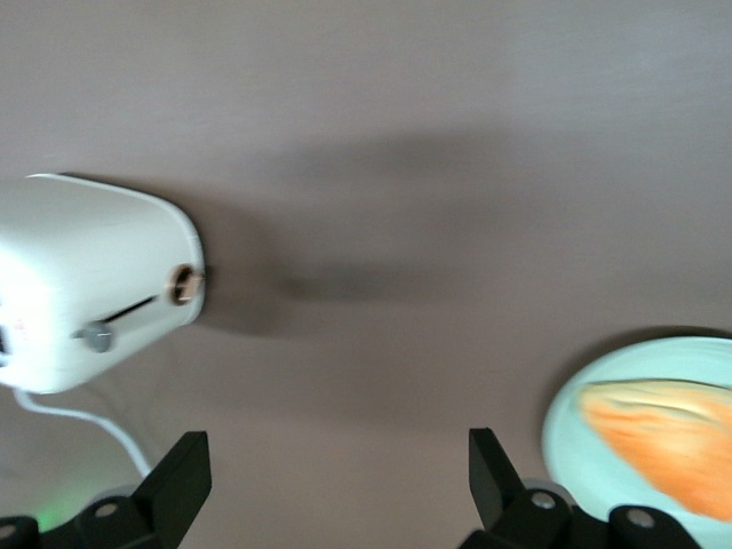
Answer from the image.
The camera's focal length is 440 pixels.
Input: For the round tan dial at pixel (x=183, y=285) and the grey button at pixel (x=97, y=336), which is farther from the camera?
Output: The round tan dial is further away.
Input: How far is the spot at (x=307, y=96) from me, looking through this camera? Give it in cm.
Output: Maybe 35.2 centimeters.
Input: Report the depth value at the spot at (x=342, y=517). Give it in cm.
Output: It's roughly 49.4 centimeters from the lens.
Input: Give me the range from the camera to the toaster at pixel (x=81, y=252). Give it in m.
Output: About 0.317 meters from the camera.
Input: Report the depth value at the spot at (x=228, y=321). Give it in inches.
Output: Depth: 17.9 inches.
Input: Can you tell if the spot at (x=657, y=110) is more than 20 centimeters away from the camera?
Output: yes
